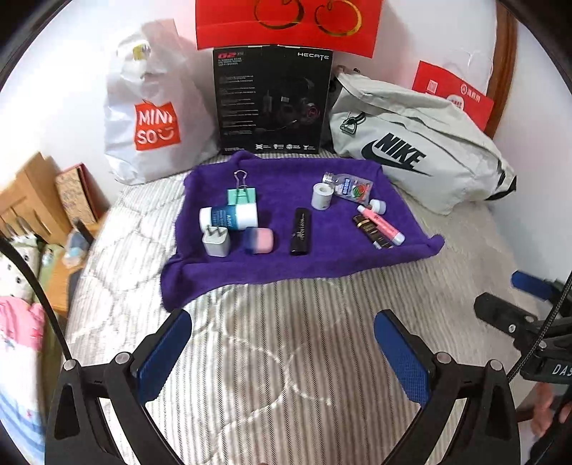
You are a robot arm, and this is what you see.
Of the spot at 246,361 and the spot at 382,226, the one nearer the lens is the spot at 246,361.
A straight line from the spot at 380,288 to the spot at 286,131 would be 33.7 cm long.
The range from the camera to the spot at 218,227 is 26.6 cm.
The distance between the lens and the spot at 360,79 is 29.7 cm.
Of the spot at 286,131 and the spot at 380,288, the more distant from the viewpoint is the spot at 286,131.
